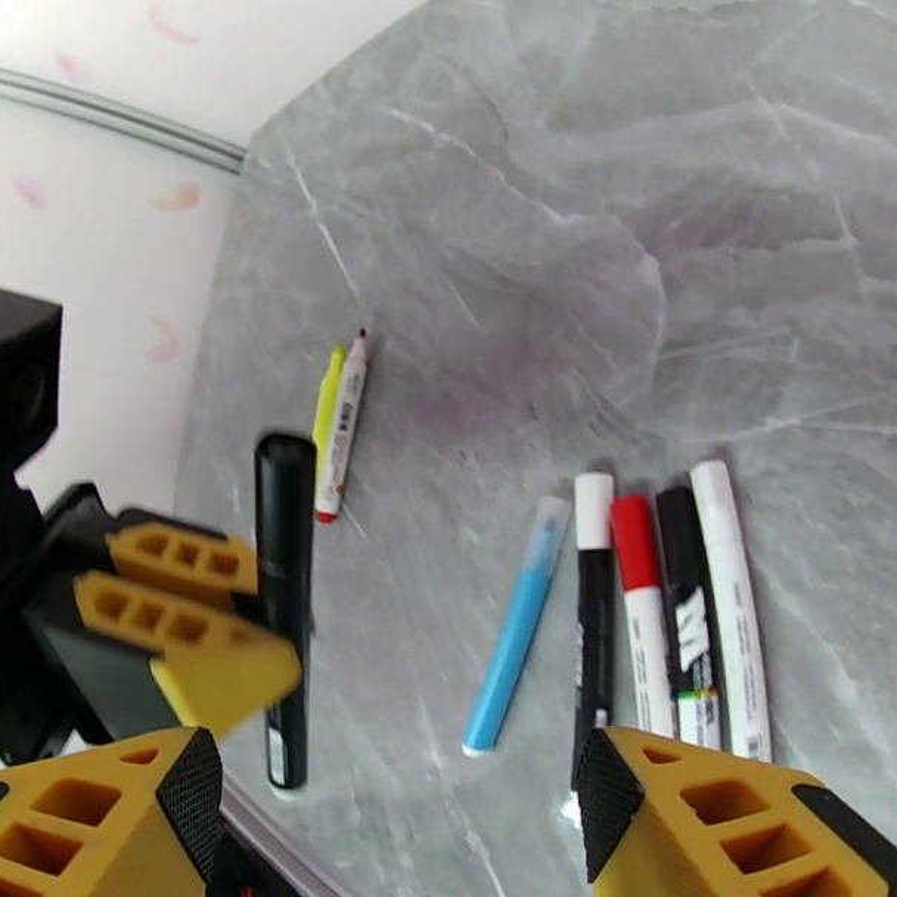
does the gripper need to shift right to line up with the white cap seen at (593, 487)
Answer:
Yes.
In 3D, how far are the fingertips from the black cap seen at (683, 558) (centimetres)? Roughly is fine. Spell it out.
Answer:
Seventeen centimetres.
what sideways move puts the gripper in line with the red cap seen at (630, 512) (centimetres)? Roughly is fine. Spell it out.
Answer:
Right: nine centimetres.
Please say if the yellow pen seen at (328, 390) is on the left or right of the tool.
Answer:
Left.
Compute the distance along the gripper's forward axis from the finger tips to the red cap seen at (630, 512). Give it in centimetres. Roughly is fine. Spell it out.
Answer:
Fourteen centimetres.
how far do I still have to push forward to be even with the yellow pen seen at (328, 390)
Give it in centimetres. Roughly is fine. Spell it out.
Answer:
Thirty-four centimetres.
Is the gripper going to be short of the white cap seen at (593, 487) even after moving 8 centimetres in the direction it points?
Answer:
Yes.
